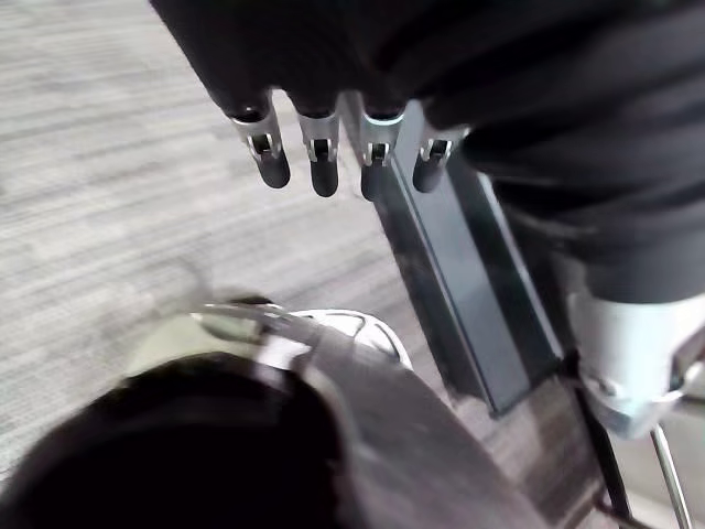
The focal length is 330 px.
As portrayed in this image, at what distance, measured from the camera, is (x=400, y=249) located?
0.707 meters

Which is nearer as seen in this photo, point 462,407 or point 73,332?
point 73,332

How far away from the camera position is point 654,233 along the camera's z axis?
0.219 feet

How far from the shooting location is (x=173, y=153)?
1.828 ft

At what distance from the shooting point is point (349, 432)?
0.457 ft

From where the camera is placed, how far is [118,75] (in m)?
0.536

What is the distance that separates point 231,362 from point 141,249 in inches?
17.28

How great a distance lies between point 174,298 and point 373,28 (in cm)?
57.5

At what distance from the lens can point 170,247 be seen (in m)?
0.544

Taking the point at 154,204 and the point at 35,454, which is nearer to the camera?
the point at 35,454

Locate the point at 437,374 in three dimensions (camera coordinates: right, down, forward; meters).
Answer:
(0.161, 0.211, 0.711)

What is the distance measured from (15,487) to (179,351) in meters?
0.094

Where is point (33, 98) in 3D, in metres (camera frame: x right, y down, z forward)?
(-0.486, -0.260, 0.490)

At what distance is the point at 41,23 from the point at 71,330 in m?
0.470

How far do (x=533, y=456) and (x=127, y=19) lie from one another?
1.179 metres

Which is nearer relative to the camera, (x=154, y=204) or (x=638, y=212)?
(x=638, y=212)

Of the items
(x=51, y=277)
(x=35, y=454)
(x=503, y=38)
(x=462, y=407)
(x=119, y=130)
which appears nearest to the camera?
(x=503, y=38)

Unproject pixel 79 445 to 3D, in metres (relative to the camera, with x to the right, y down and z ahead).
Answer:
(-0.135, 0.082, 0.159)

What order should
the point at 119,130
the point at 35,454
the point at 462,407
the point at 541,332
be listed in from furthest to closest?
the point at 462,407
the point at 541,332
the point at 119,130
the point at 35,454

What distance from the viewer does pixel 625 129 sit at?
0.054 metres

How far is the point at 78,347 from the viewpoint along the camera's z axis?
0.488 m

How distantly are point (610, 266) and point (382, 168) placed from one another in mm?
95

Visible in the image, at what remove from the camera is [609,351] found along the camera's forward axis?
0.108 metres
